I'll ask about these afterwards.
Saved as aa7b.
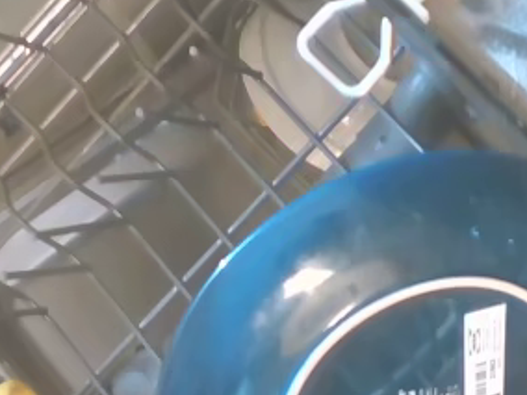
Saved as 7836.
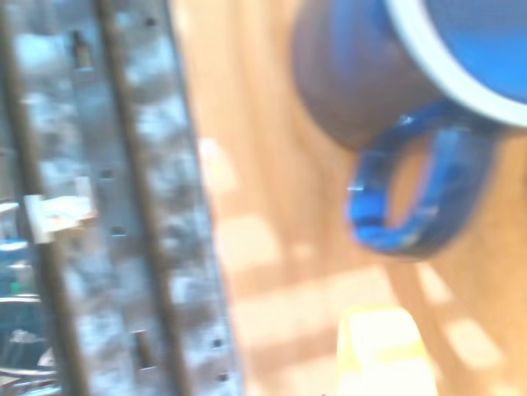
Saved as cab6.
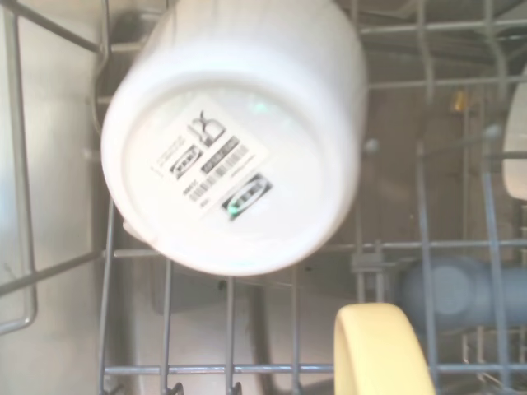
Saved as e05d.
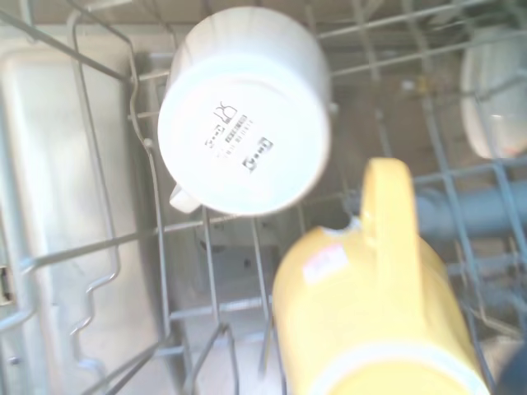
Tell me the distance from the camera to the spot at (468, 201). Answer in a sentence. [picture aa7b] The camera depth at the spot at (468, 201) is 37.7 cm.
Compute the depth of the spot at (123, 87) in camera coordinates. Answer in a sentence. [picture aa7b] The camera is separated from the spot at (123, 87) by 61.0 cm.
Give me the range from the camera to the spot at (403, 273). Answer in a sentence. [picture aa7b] The camera depth at the spot at (403, 273) is 36.9 cm.
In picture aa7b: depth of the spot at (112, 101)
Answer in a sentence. Looking through the camera, the spot at (112, 101) is about 61.0 cm away.
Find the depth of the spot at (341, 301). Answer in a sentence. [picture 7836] The image puts the spot at (341, 301) at a depth of 20.1 cm.
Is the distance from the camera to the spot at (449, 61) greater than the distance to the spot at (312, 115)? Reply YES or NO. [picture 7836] NO.
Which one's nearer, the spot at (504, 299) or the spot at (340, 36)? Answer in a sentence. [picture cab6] Between the spot at (504, 299) and the spot at (340, 36), the lens is nearest to the spot at (340, 36).
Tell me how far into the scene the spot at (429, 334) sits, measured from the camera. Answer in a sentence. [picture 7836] As far as I can tell, the spot at (429, 334) is 20.9 cm from the camera.
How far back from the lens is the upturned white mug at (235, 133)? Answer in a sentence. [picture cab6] Measured from the camera, the upturned white mug at (235, 133) is 15.5 cm away.
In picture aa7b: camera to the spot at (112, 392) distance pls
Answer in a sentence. The camera sees the spot at (112, 392) at a depth of 54.9 cm.
